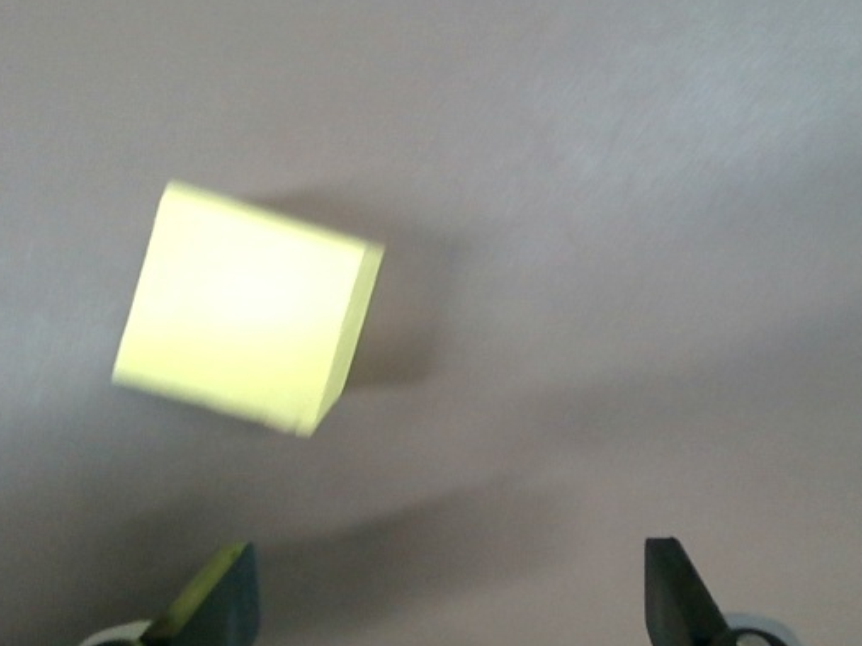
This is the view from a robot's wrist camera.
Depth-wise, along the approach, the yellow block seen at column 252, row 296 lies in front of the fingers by 0.051 metres.
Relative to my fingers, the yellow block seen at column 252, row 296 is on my left.
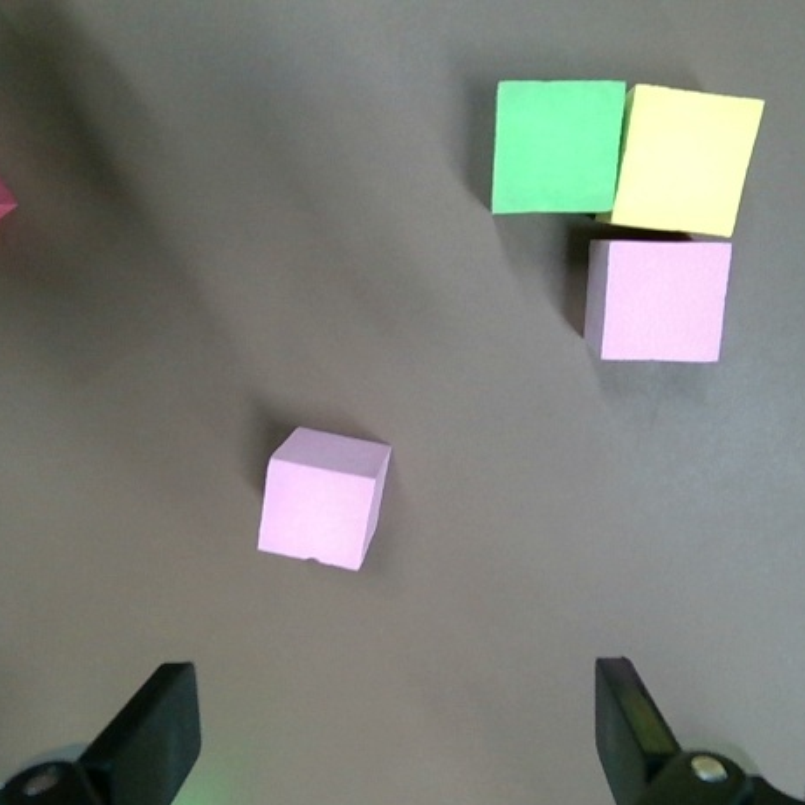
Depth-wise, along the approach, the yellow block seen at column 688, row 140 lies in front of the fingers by 0.174 metres.
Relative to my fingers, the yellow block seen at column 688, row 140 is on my right.
